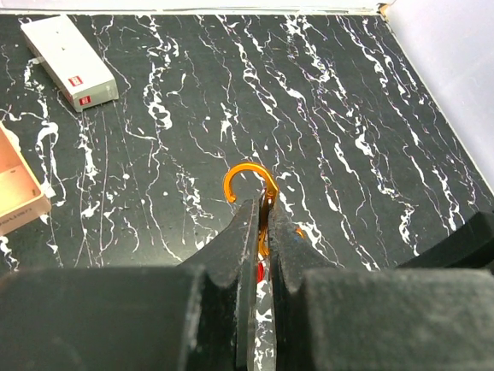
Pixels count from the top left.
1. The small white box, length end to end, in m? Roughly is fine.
0.12
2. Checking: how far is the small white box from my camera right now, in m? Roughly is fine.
0.38
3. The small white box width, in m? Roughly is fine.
0.06
